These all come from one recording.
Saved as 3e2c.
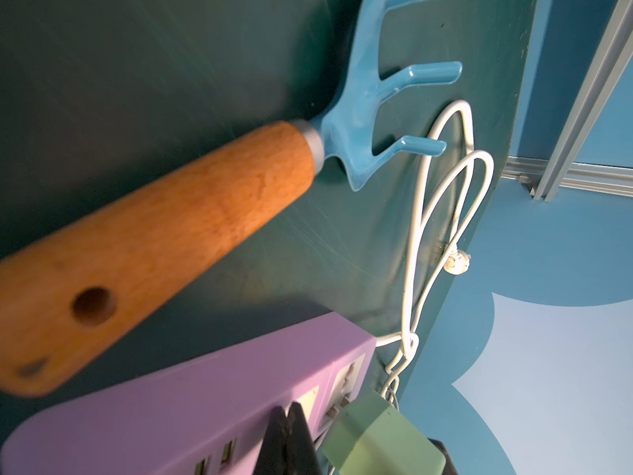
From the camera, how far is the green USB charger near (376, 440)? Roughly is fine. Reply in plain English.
That's 0.11 metres.
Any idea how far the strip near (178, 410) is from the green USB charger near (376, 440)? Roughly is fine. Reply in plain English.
Around 0.09 metres.
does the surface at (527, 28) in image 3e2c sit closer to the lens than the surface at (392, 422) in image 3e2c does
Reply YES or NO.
NO
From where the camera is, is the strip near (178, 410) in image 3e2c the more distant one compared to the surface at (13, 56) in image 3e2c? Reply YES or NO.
YES
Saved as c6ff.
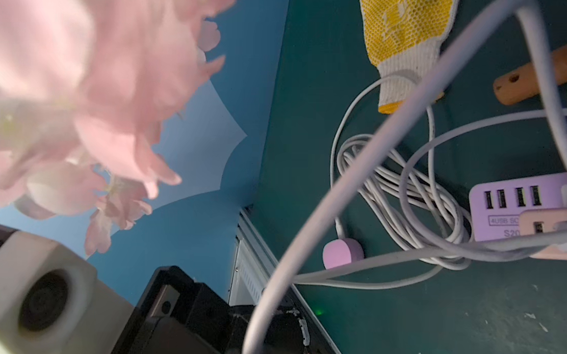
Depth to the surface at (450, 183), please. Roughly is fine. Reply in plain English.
Its depth is about 0.34 metres.
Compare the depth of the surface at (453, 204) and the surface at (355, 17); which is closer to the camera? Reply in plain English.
Going with the surface at (453, 204).
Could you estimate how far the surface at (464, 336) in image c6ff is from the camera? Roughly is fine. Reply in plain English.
It's about 0.33 metres away.
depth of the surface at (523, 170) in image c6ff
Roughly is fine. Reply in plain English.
The surface at (523, 170) in image c6ff sits about 0.29 metres away.
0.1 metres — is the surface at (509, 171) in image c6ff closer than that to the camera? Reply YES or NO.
NO
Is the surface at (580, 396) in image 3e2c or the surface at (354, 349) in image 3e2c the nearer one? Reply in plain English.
That's the surface at (354, 349) in image 3e2c.
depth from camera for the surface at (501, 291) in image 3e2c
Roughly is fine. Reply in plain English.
0.59 metres or so.
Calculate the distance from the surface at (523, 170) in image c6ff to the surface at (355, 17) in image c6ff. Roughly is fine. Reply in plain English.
Around 0.27 metres, point to point.
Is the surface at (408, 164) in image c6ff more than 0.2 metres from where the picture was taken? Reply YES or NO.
YES
